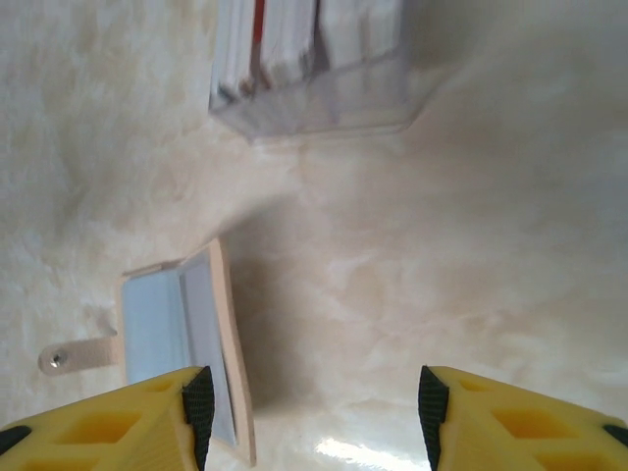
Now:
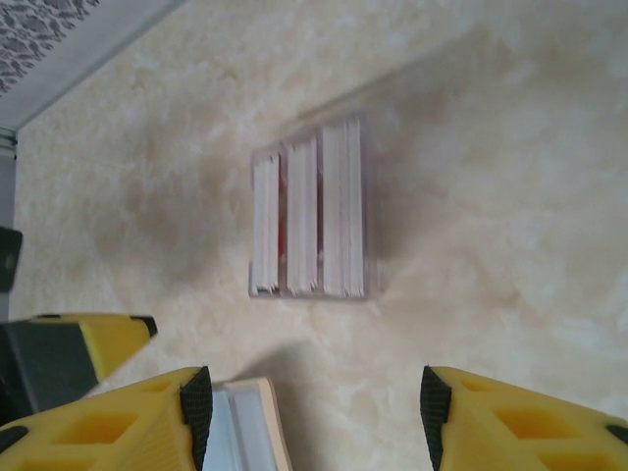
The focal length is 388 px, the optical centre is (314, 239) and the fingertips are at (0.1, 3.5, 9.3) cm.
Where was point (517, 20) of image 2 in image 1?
out of view
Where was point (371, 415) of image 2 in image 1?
[374, 298]
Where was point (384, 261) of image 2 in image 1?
[420, 72]
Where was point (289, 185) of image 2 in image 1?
out of view
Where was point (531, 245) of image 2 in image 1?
out of view
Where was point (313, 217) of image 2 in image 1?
out of view
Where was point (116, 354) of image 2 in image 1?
out of view
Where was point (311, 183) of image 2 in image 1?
out of view
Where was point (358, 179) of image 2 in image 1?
out of view
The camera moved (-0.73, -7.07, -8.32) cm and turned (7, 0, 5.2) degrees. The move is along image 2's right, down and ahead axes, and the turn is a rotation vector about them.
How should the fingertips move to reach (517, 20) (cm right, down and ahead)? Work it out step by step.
Same point in image 1: out of view, so can't triangulate
Depth ≈ 22.7 cm
Right of the camera ≈ 12.1 cm
Down from the camera ≈ -13.1 cm
From the fingertips = (right, down, depth) − fingertips = (12.1, -13.1, 22.7) − (0.1, 3.5, 9.3) = (12.0, -16.6, 13.4) cm
Between the fingers? no
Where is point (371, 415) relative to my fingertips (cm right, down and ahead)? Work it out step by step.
Same point in image 1: (374, 298)
Lens distortion: small
Corrected for the turn = (374, 298) rotated by (-7, 0, -5.2) degrees = (383, 342)
Disparity in y = 342 − 415 = -73 px
Pixels from centre = 342 − 239 = 103 px
Depth = (focal length × move down − pixels from centre × move ahead) / disparity = (388 × (-7.07) − 103 × (-8.32)) / (-73) = (-2743.16 − (-856.96)) / (-73) = -1886.2 / (-73) = 25.8 cm
Right of the camera = (x − centre x) × depth / focal length = (371 − 314) × 25.8 / 388 = 3.8 cm
Down from the camera = (y − centre y) × depth / focal length = (415 − 239) × 25.8 / 388 = 11.7 cm
From the fingertips = (right, down, depth) − fingertips = (3.8, 11.7, 25.8) − (0.1, 3.5, 9.3) = (3.7, 8.2, 16.5) cm
Between the fingers? no
